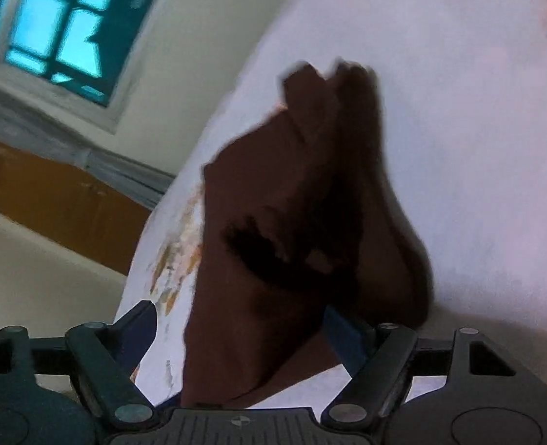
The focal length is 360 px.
When the surface at (95, 268) and the surface at (379, 115) are compared by camera distance, the farther is the surface at (95, 268).
When the surface at (159, 100) and the surface at (380, 193) are compared by camera distance, the farther is the surface at (159, 100).
The range from the camera to the surface at (54, 369) is 3 in.
